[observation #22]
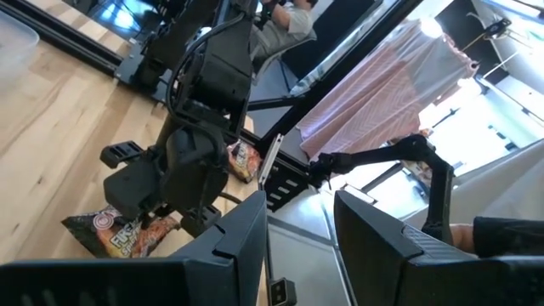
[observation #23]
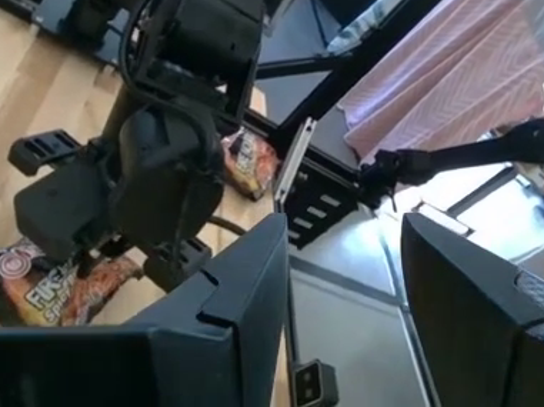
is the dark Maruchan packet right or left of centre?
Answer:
Left
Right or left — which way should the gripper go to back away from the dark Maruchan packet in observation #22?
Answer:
Right
